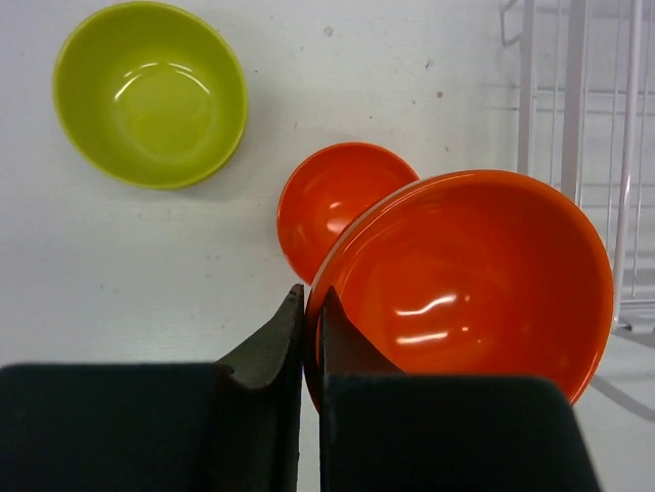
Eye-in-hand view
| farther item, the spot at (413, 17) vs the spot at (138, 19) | The spot at (413, 17) |
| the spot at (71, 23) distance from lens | 12 in |
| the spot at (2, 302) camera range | 12 in |
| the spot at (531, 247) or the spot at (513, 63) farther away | The spot at (513, 63) |
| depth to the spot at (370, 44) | 13 in |
